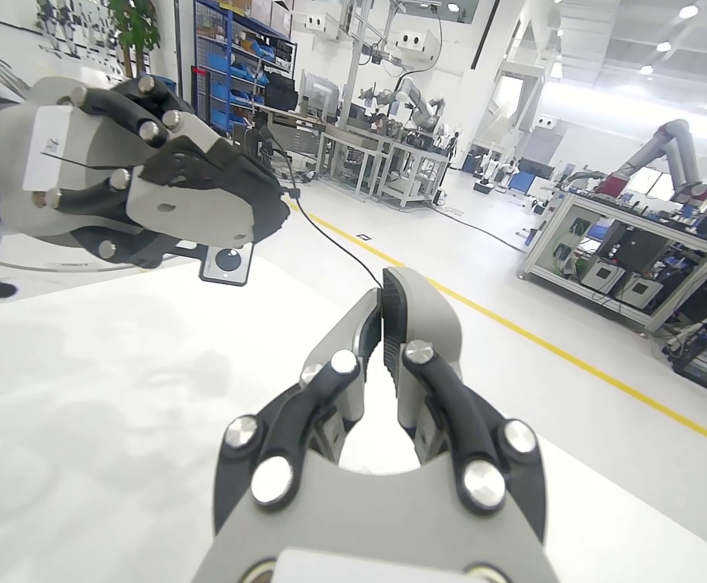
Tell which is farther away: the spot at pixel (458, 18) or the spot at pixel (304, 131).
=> the spot at pixel (458, 18)
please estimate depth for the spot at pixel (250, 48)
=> approx. 13.1 ft
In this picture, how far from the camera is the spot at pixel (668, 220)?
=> approx. 7.2 ft
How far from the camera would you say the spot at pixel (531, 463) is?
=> approx. 0.2 ft
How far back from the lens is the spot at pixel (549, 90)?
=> approx. 15.8 ft
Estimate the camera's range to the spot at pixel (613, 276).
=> approx. 7.7 ft
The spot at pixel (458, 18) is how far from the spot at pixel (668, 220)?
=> approx. 16.8 ft
